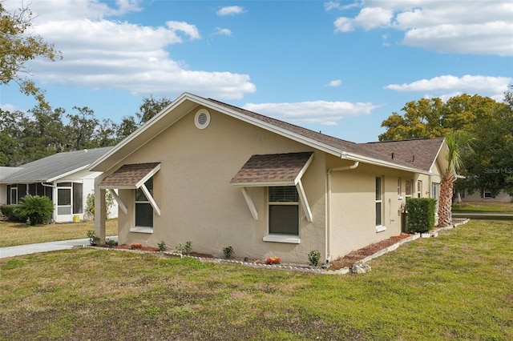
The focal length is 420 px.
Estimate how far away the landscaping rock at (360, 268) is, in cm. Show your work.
Opposite edges: (350, 268), (371, 268)
Physical size ≈ 41.8 cm
Apparent size = 371 - 350 = 21 px
Depth = focal length × physical size / apparent size = 420 × 41.8 / 21 = 836.0 cm
